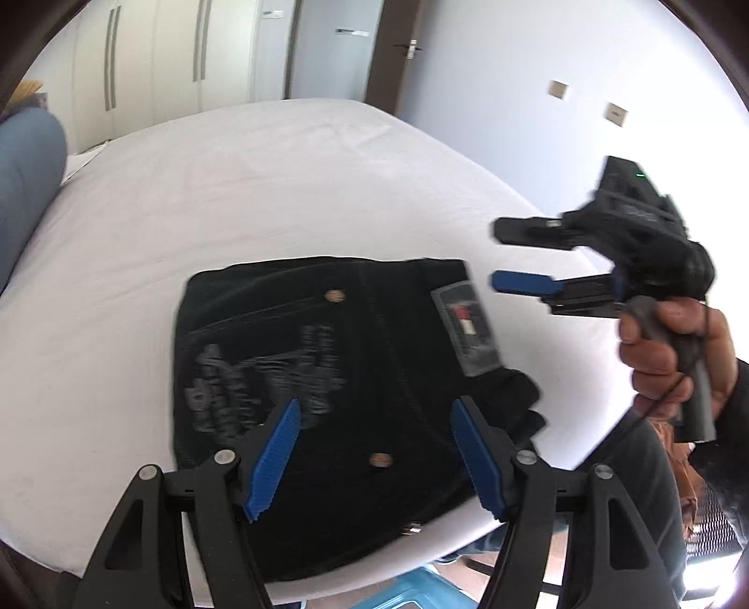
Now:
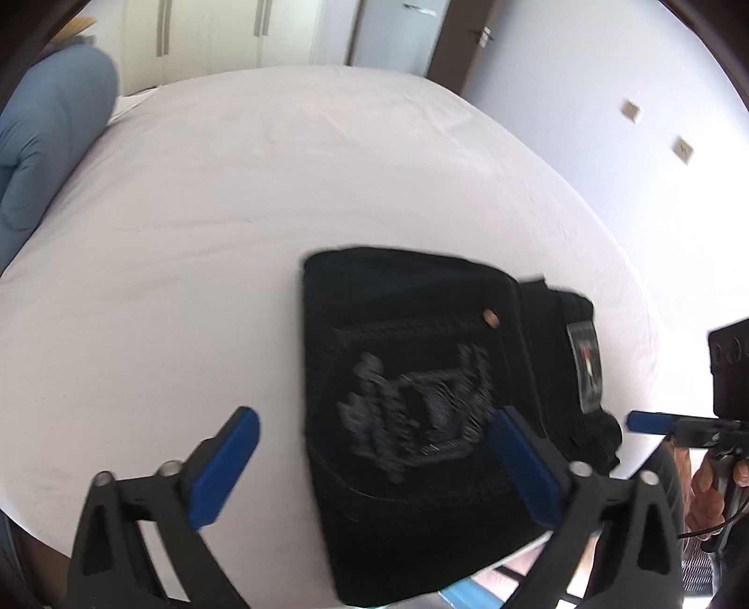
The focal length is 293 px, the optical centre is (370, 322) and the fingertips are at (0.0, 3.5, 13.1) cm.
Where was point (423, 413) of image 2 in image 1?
[263, 390]
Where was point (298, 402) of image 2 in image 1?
[171, 398]
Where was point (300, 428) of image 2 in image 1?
[172, 420]
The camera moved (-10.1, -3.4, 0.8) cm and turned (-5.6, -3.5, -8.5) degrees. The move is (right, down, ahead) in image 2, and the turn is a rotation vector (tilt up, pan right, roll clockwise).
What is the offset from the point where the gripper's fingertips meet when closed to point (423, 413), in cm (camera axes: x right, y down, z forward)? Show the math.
Match in image 1: (263, 390)
Lens distortion: small
With the camera's turn undone = (263, 390) rotated by (5.6, 3.5, 8.5) degrees = (278, 345)
Disparity in x = 278 - 423 = -145 px
Pixels from centre = 278 - 370 = -92 px
Depth = (focal length × move right - pixels from centre × move ahead) / disparity = (293 × (-10.1) - (-92) × 0.8) / (-145) = (-2959.3 - (-73.6)) / (-145) = -2885.7 / (-145) = 19.9 cm
Right of the camera ≈ 3.7 cm
Down from the camera ≈ 6.4 cm
From the fingertips = (right, down, depth) - fingertips = (3.7, 6.4, 19.9) - (0.0, 3.5, 13.1) = (3.7, 2.9, 6.8) cm
Would the fingertips close on that exact spot? no
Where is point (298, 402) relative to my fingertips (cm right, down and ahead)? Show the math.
Match in image 1: (171, 398)
Lens distortion: too large to triangulate
Depth ≈ 20.7 cm
Right of the camera ≈ -5.3 cm
Down from the camera ≈ 6.0 cm
From the fingertips = (right, down, depth) - fingertips = (-5.3, 6.0, 20.7) - (0.0, 3.5, 13.1) = (-5.3, 2.5, 7.6) cm
Would the fingertips close on that exact spot? no
